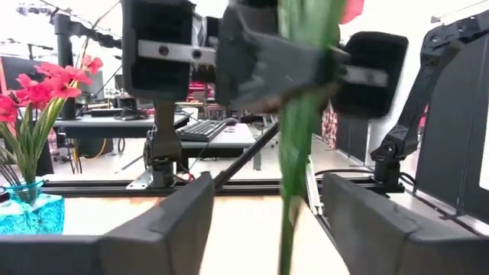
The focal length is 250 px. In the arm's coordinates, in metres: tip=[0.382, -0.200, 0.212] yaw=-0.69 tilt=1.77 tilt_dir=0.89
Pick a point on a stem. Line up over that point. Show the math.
Stem: at (294, 153)
Where the gripper would land: (269, 182)
Offset right in the picture: about 0.010 m
Offset up in the picture: about -0.001 m
Picture right, in the arm's axes = (cos(yaw), sin(yaw)) = (cos(-0.69), sin(-0.69)) = (0.771, -0.637)
Picture up, in the arm's axes = (-sin(yaw), cos(yaw)) = (0.637, 0.771)
Move = offset right * picture right + offset up * picture up = 0.010 * (0.771, -0.637) + (-0.001) * (0.637, 0.771) = (0.007, -0.007) m
Target = tip + move = (0.382, -0.200) + (0.007, -0.007) = (0.389, -0.207) m
Distance to move = sqrt(0.007^2 + (-0.007)^2) = 0.010 m
Already lined up (within 0.02 m)? 0.010 < 0.02, so yes
